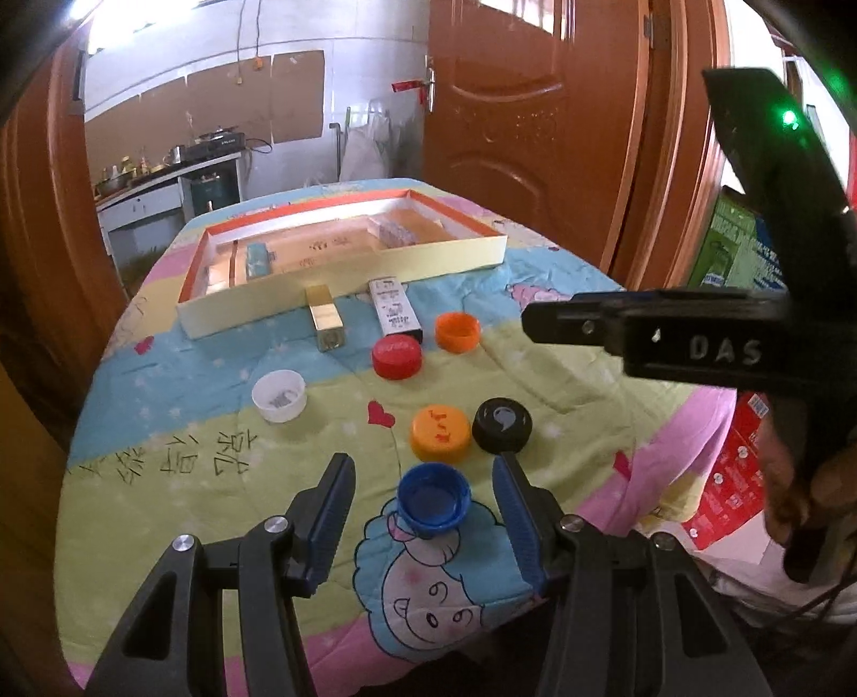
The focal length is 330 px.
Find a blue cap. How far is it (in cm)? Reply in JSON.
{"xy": [433, 497], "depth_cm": 13.5}
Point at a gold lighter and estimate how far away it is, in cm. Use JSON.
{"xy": [325, 318], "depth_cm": 20.9}
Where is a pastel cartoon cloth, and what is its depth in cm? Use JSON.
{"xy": [174, 451], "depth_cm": 13.9}
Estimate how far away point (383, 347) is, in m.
0.195
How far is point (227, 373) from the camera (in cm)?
18.7
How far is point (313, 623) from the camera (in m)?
0.094
